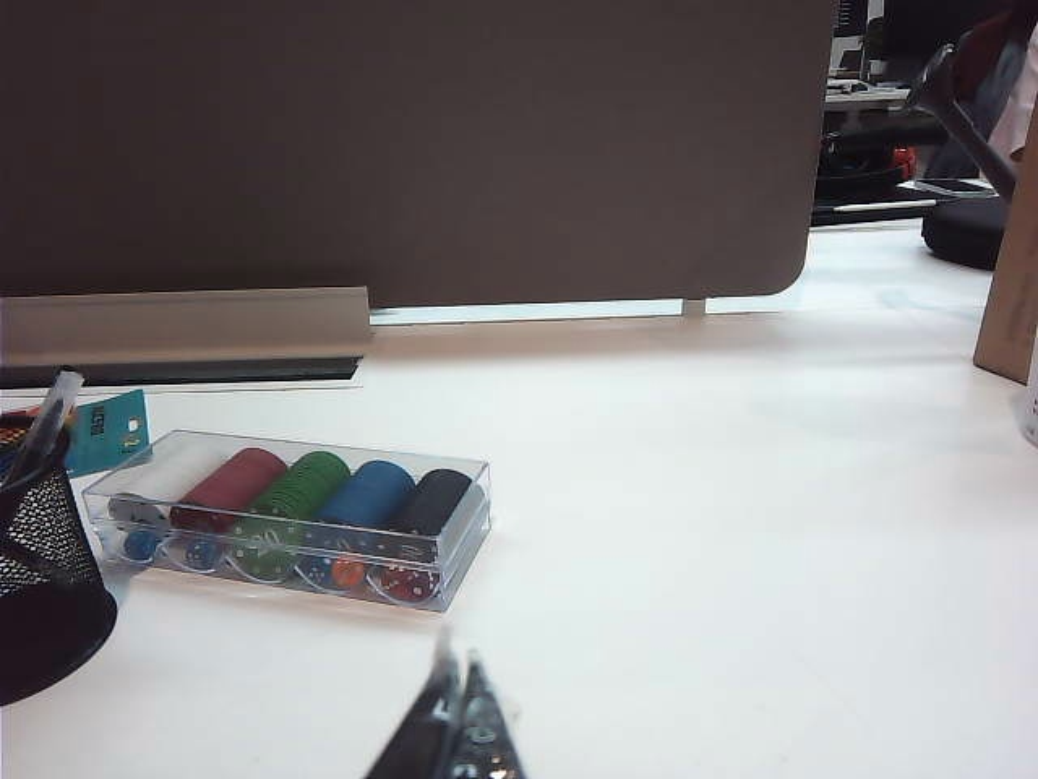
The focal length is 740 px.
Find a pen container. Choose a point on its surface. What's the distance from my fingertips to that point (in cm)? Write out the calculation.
Where the fingertips would meet: at (459, 674), depth ≈ 9.6 cm
Pen container: at (42, 567), depth ≈ 31.6 cm
Ahead = object depth − fingertip depth = 31.6 − 9.6 = 22.0 cm
Right of the fingertips ≈ -19.9 cm
Down from the fingertips ≈ 4.0 cm
Distance = √(ahead² + right² + down²) = √(22.0² + (-19.9)² + 4.0²) = 29.9 cm
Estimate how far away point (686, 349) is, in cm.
66.2
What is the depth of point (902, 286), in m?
0.81
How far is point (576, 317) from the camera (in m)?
0.75
